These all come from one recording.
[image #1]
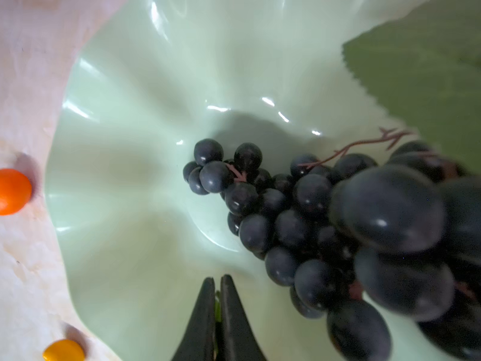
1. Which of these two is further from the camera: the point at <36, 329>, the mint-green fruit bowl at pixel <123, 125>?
point at <36, 329>
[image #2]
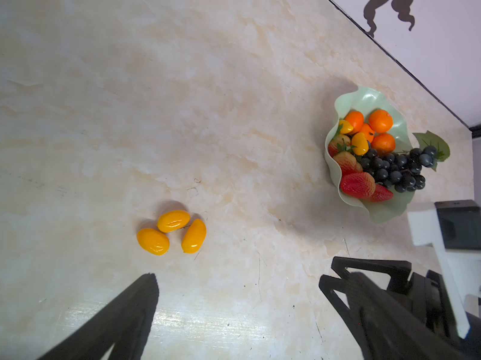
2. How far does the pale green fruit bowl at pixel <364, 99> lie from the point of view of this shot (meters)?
0.361
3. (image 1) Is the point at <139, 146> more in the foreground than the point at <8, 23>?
yes
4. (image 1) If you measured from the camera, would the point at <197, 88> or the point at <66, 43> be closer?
point at <197, 88>
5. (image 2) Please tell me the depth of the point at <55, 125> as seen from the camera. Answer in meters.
0.231
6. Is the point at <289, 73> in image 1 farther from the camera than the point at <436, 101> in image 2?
no
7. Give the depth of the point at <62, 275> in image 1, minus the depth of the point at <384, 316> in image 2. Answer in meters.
0.127
